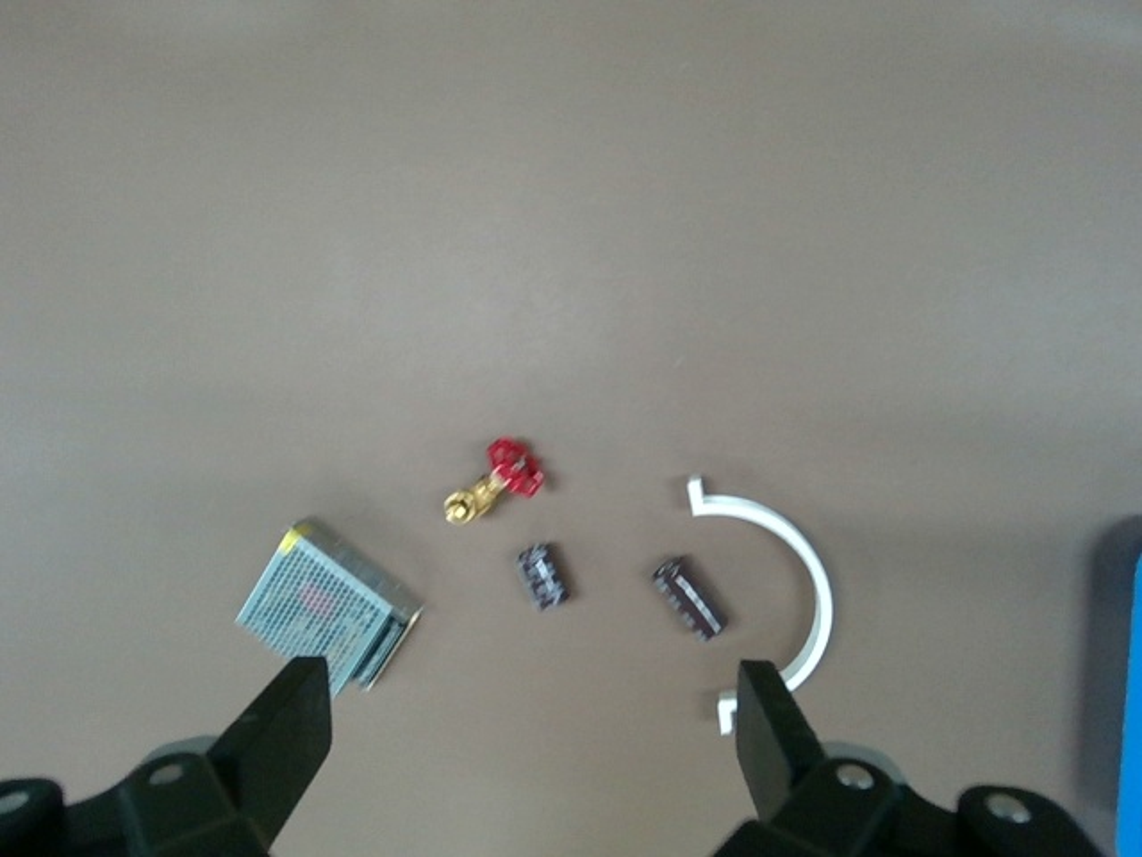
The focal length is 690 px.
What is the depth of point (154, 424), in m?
0.625
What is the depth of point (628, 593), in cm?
55.7
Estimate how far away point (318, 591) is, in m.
0.574
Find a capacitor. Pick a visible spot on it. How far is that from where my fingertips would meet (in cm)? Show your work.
Where the fingertips would meet: at (533, 697), depth ≈ 16.4 cm
Capacitor: at (543, 575), depth ≈ 54.3 cm
Ahead = object depth - fingertip depth = 54.3 - 16.4 = 37.9 cm
Right of the fingertips ≈ -1.6 cm
Down from the fingertips ≈ 4.7 cm
Total distance = √(ahead² + right² + down²) = √(37.9² + (-1.6)² + 4.7²) = 38.2 cm
